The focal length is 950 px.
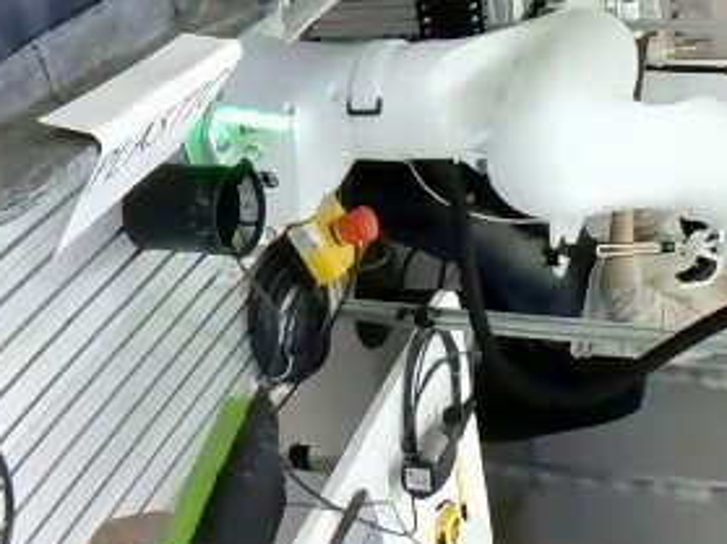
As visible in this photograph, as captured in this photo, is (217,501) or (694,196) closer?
(217,501)

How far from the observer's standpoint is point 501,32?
850mm

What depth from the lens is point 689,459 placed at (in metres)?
3.218

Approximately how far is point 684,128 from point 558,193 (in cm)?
11.6

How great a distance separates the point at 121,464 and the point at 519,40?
0.529m

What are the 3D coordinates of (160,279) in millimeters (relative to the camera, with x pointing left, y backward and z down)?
(192, -877, 9)

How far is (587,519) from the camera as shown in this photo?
3.184 m

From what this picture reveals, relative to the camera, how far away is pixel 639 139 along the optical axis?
28.64 inches

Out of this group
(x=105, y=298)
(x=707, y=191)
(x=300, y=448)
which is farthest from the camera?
(x=300, y=448)

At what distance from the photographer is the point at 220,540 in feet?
0.379

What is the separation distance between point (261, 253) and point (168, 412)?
215 mm

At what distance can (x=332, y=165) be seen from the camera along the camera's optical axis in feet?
3.000

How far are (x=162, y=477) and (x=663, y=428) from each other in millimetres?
2763

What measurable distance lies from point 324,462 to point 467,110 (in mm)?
474

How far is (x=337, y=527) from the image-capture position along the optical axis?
1006 mm

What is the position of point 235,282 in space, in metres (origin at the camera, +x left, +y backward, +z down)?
(0.136, -1.001, 0.012)

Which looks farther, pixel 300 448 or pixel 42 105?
pixel 300 448

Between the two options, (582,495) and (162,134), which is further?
(582,495)

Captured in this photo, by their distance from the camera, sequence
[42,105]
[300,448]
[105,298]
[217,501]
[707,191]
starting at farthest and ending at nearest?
[300,448]
[105,298]
[707,191]
[42,105]
[217,501]

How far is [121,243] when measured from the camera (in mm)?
821

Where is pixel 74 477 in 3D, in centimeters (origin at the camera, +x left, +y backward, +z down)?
(25.1, -77.9, 17.8)

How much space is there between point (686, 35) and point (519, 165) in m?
2.251

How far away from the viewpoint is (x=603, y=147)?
0.729 metres
